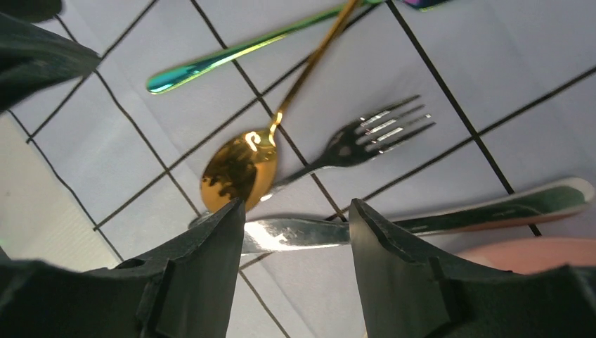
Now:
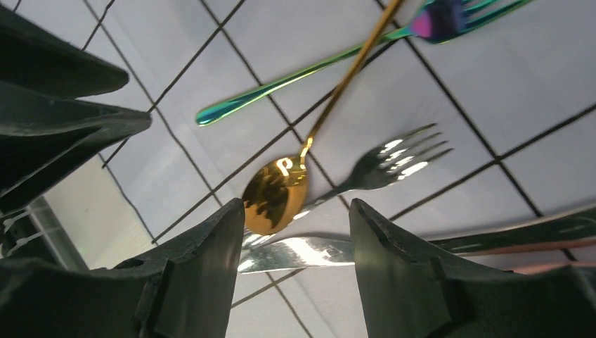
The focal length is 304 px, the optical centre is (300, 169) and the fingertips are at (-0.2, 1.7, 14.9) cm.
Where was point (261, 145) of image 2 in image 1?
[225, 118]
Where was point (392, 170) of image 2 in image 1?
[370, 146]
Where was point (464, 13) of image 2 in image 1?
out of view
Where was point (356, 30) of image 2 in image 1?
out of view
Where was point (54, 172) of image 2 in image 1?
out of view
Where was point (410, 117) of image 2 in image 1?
[390, 88]
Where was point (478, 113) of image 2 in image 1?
[460, 87]
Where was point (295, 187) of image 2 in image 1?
[264, 165]
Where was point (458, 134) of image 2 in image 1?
[439, 107]
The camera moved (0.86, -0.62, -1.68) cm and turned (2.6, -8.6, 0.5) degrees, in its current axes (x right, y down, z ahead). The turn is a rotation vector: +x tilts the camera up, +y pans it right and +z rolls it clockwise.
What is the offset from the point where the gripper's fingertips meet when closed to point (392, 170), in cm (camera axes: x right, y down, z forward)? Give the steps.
Same point in image 1: (370, 146)
Lens distortion: small
Without the rotation = (370, 146) rotated by (-2.6, 8.6, -0.5) degrees = (420, 158)
Disparity in x = 420 - 392 = 28 px
Pixels from centre = 420 - 300 = 120 px
Depth = (focal length × move right - pixels from centre × move ahead) / disparity = (304 × 0.86 - 120 × (-1.68)) / 28 = (261.44 - (-201.6)) / 28 = 463.04 / 28 = 16.5 cm
Right of the camera = (x - centre x) × depth / focal length = (392 - 300) × 16.5 / 304 = 5.0 cm
Down from the camera = (y - centre y) × depth / focal length = (170 - 169) × 16.5 / 304 = 0.1 cm
From the fingertips = (right, down, depth) - fingertips = (5.0, 0.1, 16.5) - (-0.2, 1.7, 14.9) = (5.2, -1.6, 1.6) cm
Between the fingers? no
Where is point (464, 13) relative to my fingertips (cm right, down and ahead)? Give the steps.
Same point in image 1: out of view, so can't triangulate
Depth by eye ≈ 14.7 cm
Right of the camera = (x - centre x) × depth / focal length = (464 - 300) × 14.7 / 304 = 7.9 cm
Down from the camera = (y - centre y) × depth / focal length = (13 - 169) × 14.7 / 304 = -7.5 cm
From the fingertips = (right, down, depth) - fingertips = (7.9, -7.5, 14.7) - (-0.2, 1.7, 14.9) = (8.1, -9.2, -0.2) cm
Between the fingers? no
